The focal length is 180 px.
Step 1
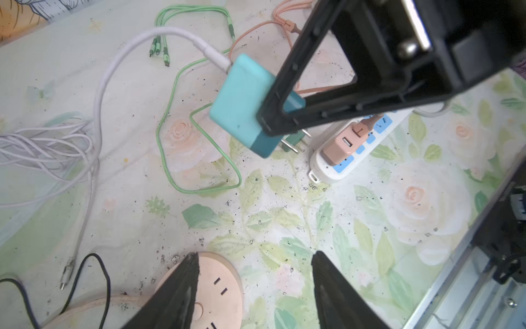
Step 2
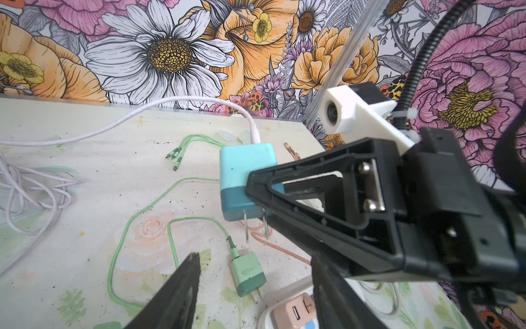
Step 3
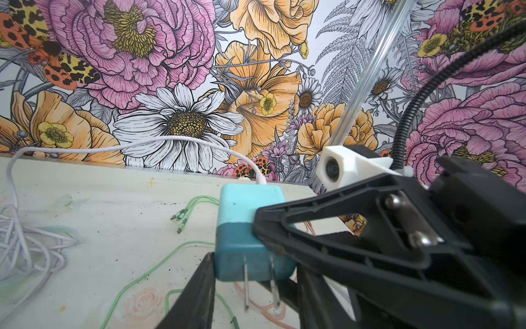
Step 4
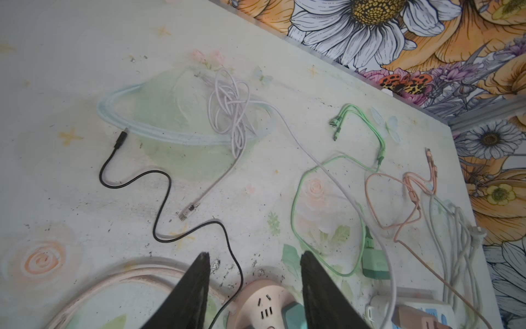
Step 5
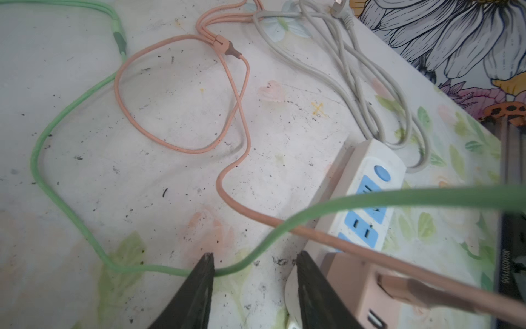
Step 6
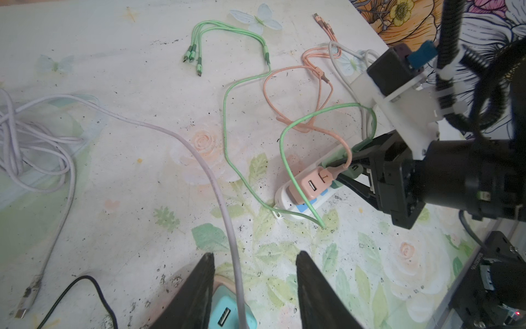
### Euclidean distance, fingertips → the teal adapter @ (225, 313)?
roughly 99 millimeters

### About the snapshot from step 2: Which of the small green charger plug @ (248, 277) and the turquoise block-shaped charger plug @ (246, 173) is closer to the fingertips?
the turquoise block-shaped charger plug

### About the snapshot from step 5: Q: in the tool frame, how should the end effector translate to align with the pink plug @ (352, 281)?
right 58 millimeters; down 22 millimeters

